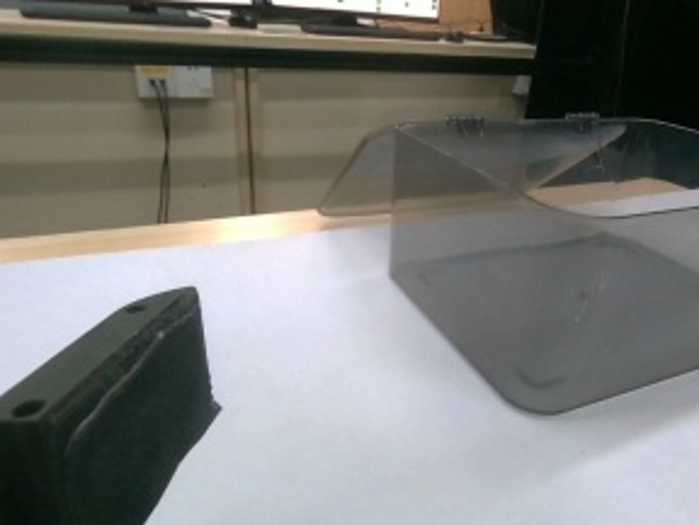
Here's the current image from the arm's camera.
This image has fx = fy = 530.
(1) Find the distance between the box at pixel (617, 273) and the camera. Give it in centimeters. Just the number.
Solution: 20.3
(2) Who is nearer to the camera, pixel (326, 18) or pixel (469, 288)?
Solution: pixel (469, 288)
(3) Check whether the distance from the camera to pixel (646, 268) exceeds 51 centimetres. Yes or no?
Solution: No
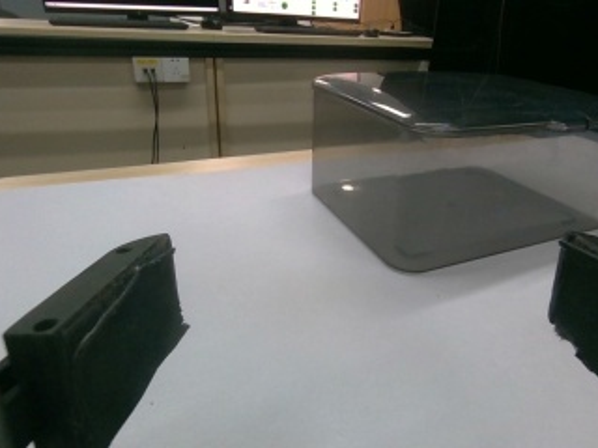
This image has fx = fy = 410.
(4) Find the distance between the box at pixel (477, 176) and the camera. Give it in centimeters. Just the number.
Solution: 24.7
(5) Who is nearer to the camera, pixel (591, 83) or pixel (455, 327)?
Solution: pixel (455, 327)
(6) Check whether the distance from the camera to pixel (58, 238) exceeds 56 centimetres. Yes or no?
Solution: No
